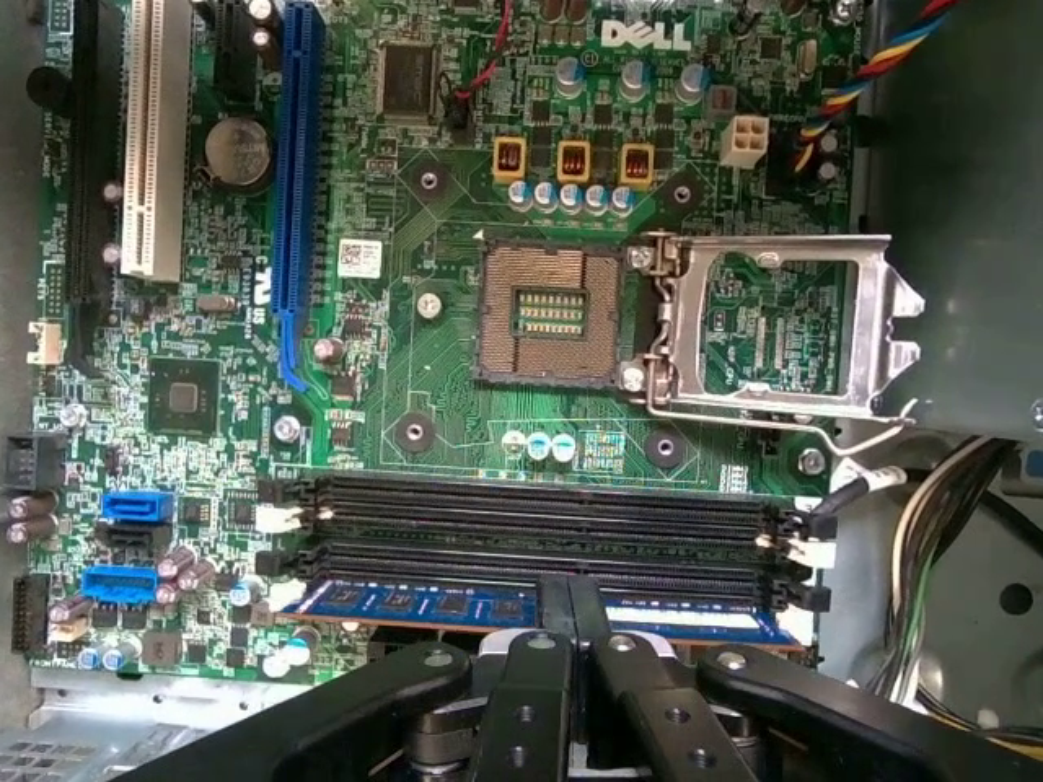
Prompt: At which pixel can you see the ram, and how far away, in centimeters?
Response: (409, 605), 18cm

